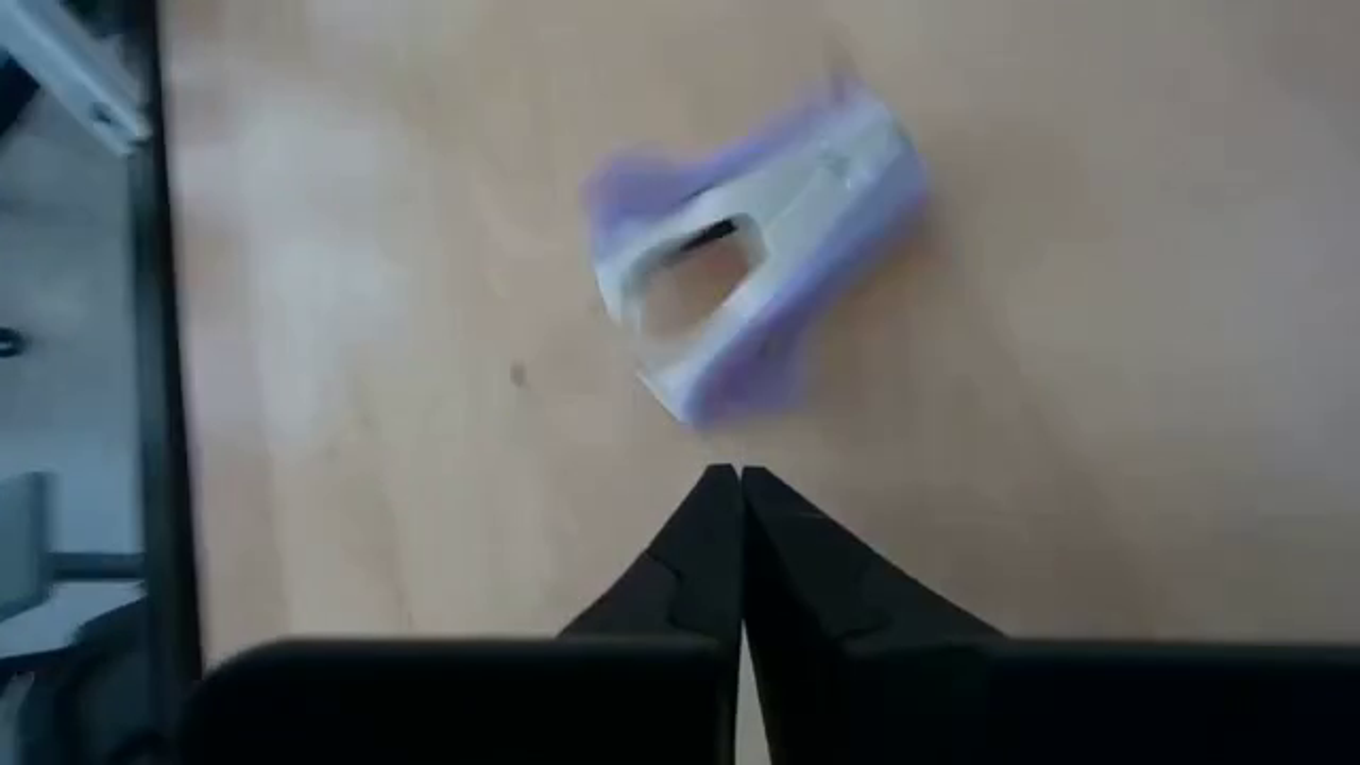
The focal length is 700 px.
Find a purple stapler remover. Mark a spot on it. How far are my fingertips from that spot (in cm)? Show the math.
Where the fingertips would meet: pixel (745, 497), depth ~ 10.9 cm
Purple stapler remover: pixel (814, 188), depth ~ 11.7 cm
Ahead = object depth - fingertip depth = 11.7 - 10.9 = 0.8 cm
Right of the fingertips ~ 1.2 cm
Down from the fingertips ~ -5.1 cm
Total distance = sqrt(ahead**2 + right**2 + down**2) = sqrt(0.8**2 + 1.2**2 + (-5.1)**2) = 5.3 cm
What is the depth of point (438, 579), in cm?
15.9
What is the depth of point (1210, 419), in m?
0.090
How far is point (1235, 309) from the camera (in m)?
0.090
